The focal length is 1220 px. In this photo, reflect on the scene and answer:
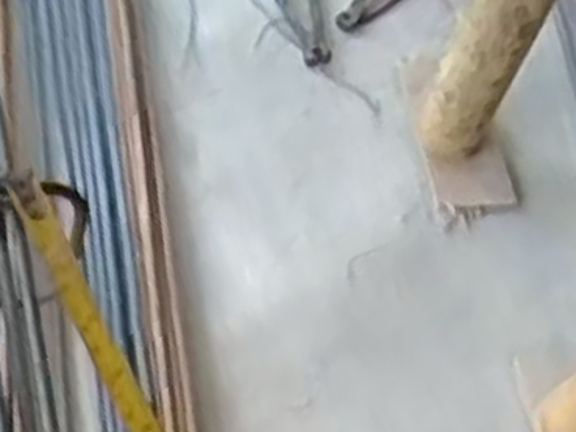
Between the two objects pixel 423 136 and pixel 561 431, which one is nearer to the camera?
pixel 561 431

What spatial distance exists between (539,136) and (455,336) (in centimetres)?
29.4

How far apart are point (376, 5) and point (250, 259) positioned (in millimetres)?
403

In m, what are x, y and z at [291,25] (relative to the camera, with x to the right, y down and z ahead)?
(0.004, -0.257, 1.668)

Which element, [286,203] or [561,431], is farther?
[286,203]

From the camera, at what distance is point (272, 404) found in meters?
1.413

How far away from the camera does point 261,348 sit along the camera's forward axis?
4.770 feet

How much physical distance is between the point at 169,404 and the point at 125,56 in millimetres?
474

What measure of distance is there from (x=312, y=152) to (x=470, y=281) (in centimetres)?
26.4

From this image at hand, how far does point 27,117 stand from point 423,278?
53.6 cm

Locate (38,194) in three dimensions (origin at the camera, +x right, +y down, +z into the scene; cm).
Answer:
(-10.4, -0.9, 50.8)

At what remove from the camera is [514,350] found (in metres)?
1.486

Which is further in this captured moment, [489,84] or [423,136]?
[423,136]

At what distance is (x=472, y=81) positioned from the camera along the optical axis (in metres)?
1.413

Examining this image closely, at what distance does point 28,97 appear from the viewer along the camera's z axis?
153.7 cm

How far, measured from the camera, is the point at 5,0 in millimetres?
1597

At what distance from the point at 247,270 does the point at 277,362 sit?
0.482 feet

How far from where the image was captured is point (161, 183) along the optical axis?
1557 millimetres

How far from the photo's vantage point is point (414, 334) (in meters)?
1.508

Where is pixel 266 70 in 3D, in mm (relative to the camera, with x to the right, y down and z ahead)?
(-29, -192, 1633)

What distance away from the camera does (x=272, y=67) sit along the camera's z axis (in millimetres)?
1633
